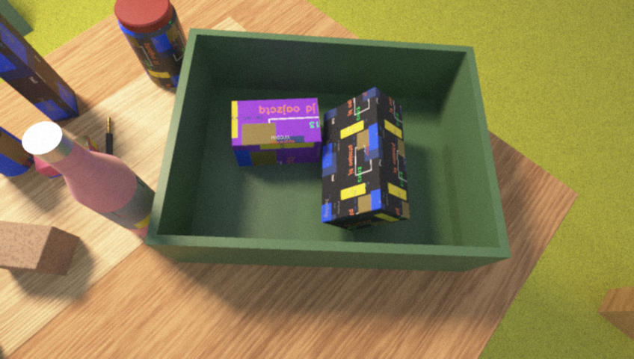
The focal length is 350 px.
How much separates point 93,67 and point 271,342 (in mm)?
529

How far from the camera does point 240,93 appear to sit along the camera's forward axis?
0.591 meters

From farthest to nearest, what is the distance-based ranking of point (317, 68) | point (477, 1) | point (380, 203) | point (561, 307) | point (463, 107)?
point (477, 1), point (561, 307), point (317, 68), point (463, 107), point (380, 203)

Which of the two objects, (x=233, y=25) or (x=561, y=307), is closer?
(x=233, y=25)

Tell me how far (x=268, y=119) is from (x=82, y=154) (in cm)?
23.5

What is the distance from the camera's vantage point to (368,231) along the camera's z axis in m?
0.516

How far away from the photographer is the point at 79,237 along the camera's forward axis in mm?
489

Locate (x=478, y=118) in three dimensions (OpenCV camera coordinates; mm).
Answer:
(210, -79, 462)

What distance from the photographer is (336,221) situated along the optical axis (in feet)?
1.529

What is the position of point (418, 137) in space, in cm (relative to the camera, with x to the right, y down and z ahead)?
(16.6, -6.8, 58.0)

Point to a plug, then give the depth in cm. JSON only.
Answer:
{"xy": [109, 137], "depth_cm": 54.0}

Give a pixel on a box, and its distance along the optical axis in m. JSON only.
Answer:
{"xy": [364, 163], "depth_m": 0.449}

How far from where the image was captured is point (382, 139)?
0.452 m

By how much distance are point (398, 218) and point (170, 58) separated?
0.404 meters

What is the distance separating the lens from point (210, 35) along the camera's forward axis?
486 millimetres

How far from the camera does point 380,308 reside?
48.1 cm

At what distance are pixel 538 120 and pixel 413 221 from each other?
1397 millimetres

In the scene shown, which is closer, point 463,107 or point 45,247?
point 45,247

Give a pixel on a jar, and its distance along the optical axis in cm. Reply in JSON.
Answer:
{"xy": [154, 37], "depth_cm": 48.5}

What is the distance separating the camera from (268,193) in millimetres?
528
